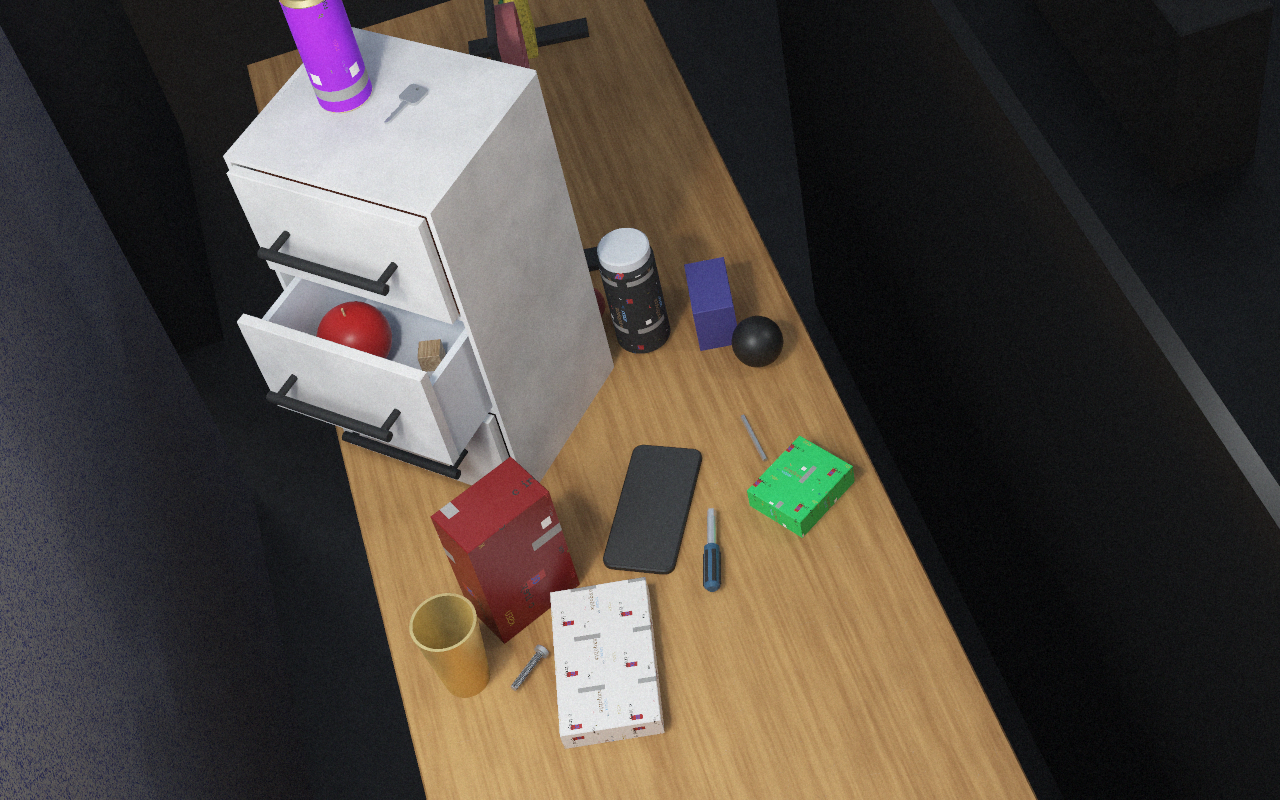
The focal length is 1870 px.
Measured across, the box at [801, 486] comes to 9 cm.
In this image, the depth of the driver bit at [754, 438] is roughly 199 cm.
